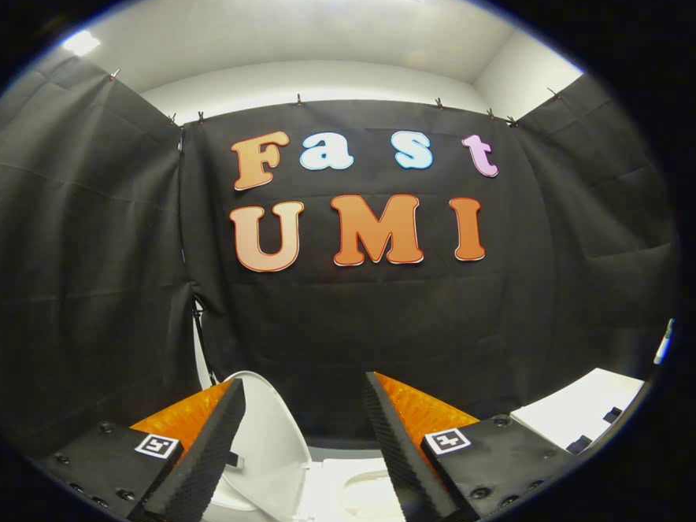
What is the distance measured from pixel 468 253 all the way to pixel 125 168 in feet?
4.877

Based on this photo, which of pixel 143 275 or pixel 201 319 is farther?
pixel 201 319

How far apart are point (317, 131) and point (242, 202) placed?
525 millimetres

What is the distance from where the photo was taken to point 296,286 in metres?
1.054

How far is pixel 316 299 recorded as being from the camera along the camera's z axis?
41.37 inches

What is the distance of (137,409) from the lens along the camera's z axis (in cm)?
55.3

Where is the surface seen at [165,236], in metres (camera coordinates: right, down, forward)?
(-0.781, -0.138, 0.916)

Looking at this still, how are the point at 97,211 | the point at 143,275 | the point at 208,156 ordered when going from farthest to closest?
the point at 208,156
the point at 143,275
the point at 97,211

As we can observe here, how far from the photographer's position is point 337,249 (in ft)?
3.451

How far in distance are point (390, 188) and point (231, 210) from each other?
71.0 centimetres

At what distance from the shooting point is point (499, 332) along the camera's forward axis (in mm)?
1060

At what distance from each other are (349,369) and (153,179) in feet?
4.282

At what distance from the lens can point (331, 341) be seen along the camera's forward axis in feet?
3.447

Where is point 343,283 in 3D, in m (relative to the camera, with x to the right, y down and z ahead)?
(-0.016, 0.103, 1.050)

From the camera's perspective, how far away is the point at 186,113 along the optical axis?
40.29 inches

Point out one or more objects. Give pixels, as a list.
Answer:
- toilet seat (357, 491)

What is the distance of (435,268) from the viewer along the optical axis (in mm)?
1059

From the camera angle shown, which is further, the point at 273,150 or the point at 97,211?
the point at 273,150
